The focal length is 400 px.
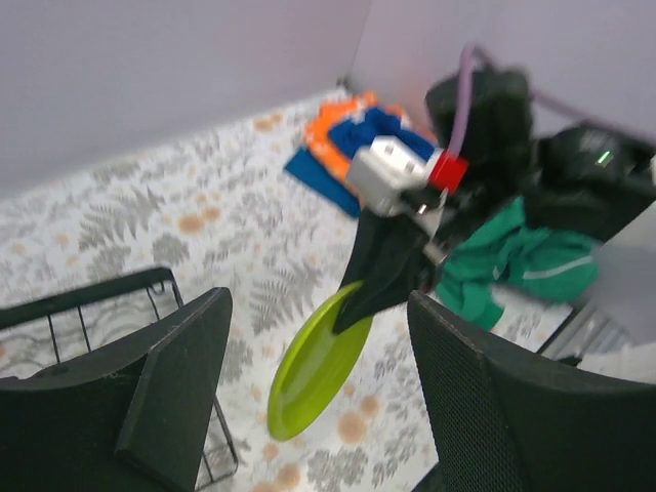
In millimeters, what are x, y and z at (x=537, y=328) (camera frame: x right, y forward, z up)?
(394, 722, -143)

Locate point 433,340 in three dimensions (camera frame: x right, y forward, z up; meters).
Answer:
(0.032, 0.115, -0.026)

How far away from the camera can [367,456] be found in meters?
0.55

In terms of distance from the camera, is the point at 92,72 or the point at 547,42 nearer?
the point at 92,72

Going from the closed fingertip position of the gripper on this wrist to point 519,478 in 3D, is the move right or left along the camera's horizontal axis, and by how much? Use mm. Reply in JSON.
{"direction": "right", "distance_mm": 36}

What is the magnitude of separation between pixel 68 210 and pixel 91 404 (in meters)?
0.70

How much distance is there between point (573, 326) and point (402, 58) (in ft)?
2.11

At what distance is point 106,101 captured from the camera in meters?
0.65

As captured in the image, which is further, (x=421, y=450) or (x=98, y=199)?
(x=98, y=199)

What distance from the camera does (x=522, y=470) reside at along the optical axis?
68mm

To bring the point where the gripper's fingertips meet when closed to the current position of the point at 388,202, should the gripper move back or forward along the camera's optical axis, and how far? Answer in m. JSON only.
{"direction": "forward", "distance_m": 0.100}

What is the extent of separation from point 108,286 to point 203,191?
255mm

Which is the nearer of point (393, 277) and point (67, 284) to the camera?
point (393, 277)

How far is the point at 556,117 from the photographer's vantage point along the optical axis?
0.68 metres

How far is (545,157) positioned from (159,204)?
590 millimetres

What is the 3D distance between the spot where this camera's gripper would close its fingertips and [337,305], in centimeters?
19.7

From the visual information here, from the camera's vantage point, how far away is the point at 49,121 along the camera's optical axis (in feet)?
2.00

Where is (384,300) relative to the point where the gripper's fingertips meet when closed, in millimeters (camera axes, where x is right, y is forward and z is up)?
(58, 200, -26)

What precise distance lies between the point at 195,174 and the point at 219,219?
4.37 inches

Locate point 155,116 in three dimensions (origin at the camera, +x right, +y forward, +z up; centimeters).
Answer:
(-29.8, 72.3, 24.1)

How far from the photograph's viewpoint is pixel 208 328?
0.12 meters

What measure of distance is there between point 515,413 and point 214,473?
0.52 m

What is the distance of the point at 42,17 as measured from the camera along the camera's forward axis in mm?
508

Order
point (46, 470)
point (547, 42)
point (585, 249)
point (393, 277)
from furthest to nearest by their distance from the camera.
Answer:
point (585, 249), point (547, 42), point (393, 277), point (46, 470)

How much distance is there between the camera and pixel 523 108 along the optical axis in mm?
270

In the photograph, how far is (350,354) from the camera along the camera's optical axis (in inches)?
15.70

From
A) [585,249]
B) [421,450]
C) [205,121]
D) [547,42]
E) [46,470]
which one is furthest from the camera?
[205,121]
